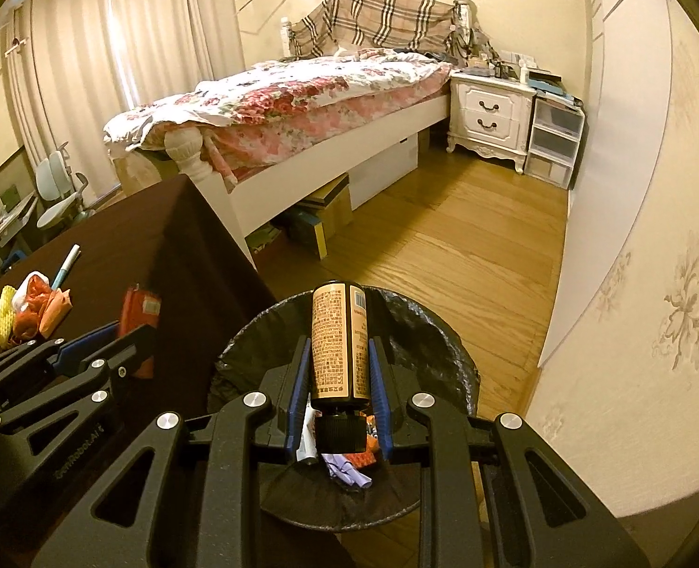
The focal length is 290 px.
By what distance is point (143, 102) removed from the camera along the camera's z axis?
5.839 ft

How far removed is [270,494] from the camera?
0.662 ft

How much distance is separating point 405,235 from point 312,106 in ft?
2.009

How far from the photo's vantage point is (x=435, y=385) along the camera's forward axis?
261 millimetres

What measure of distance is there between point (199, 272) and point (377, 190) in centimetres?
114.3

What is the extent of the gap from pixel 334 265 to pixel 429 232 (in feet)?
1.359

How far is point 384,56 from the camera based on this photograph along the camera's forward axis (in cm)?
128.1

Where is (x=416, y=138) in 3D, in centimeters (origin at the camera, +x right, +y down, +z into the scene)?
(37.3, -78.9, 140.9)

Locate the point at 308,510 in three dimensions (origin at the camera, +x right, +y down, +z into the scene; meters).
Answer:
(-0.033, 0.198, 0.193)

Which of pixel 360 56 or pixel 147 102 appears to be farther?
pixel 147 102

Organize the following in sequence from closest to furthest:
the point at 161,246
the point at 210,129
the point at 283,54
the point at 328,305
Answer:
the point at 328,305, the point at 161,246, the point at 210,129, the point at 283,54

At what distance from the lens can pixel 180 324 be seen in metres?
0.240

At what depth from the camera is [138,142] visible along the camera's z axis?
684 millimetres

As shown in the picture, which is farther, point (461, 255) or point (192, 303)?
point (461, 255)

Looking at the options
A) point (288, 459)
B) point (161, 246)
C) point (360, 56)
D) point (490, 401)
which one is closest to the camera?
point (288, 459)

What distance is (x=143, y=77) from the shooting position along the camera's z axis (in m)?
1.629

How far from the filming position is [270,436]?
67 millimetres

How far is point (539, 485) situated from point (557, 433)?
0.415 meters

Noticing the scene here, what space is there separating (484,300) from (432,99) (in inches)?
45.29

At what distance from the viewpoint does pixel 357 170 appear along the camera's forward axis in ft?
3.703

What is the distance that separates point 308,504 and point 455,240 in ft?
3.510

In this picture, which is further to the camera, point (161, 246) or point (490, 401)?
point (490, 401)

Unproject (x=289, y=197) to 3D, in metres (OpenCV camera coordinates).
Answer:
(-0.192, -0.280, 0.889)
